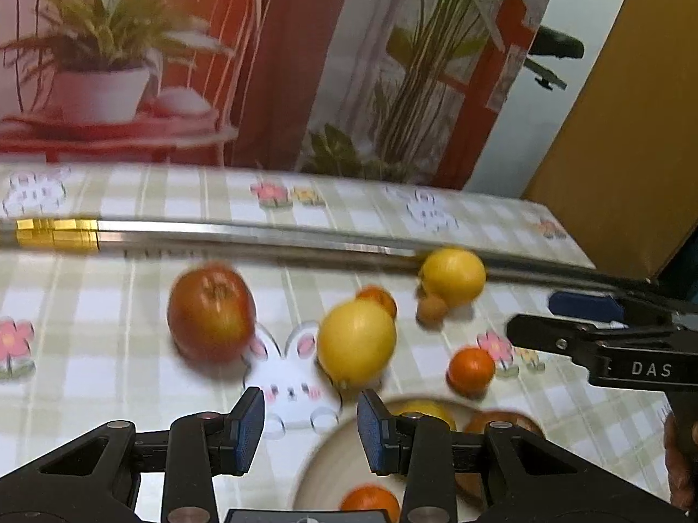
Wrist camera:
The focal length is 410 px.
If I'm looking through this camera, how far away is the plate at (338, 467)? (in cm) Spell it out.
Twenty-three centimetres
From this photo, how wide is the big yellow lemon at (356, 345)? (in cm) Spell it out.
Six centimetres
